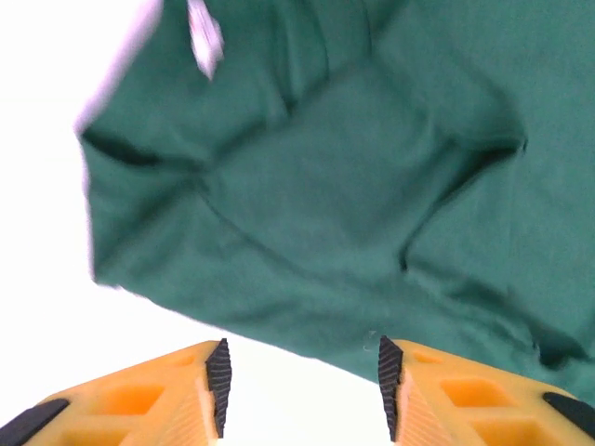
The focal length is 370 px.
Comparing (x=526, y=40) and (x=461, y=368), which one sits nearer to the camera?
(x=461, y=368)

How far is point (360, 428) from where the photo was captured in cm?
25.2

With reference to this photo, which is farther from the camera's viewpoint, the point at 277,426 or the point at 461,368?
the point at 277,426

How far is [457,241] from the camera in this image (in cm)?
21.8

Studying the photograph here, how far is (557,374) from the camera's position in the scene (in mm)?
243

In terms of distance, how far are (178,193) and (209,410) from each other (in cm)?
14.6

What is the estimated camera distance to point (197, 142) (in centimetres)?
19.7

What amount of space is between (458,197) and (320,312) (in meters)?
0.11

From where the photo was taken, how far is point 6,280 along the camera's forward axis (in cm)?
21.4

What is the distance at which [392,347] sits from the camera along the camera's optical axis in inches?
3.28

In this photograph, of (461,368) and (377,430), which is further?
(377,430)

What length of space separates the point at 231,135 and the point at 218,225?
0.05 metres

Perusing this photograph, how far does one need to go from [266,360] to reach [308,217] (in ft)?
0.32

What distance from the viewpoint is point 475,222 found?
0.709 ft

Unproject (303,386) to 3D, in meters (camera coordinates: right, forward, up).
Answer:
(0.004, 0.240, -0.109)

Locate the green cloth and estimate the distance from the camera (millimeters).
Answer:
(353, 185), 207 millimeters

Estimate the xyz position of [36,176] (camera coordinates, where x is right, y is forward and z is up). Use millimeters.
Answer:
(-144, 199, 25)

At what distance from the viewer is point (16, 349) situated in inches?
8.91
